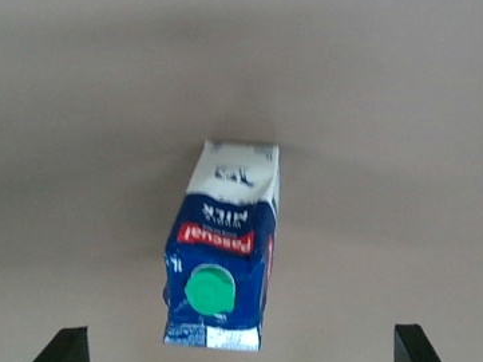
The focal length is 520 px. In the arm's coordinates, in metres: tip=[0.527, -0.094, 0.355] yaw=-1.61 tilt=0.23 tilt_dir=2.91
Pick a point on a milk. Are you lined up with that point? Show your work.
Milk: at (224, 244)
Where the gripper would land: (276, 82)
Gap right in the image ≈ -0.033 m
Gap up in the image ≈ -0.078 m
Image right, in the arm's axes = (cos(yaw), sin(yaw)) = (cos(-1.61), sin(-1.61)) = (-0.039, -0.999)
Image up, in the arm's axes = (-sin(yaw), cos(yaw)) = (0.999, -0.039)
Move = gap right × image right + gap up × image up = -0.033 × (-0.039, -0.999) + (-0.078) × (0.999, -0.039) = (-0.077, 0.036) m
New position = tip + move = (0.527, -0.094) + (-0.077, 0.036) = (0.450, -0.058) m
Distance to move = √((-0.077)² + 0.036²) = 0.085 m
Lined up (within 0.02 m)? 0.085 ≥ 0.02, so no
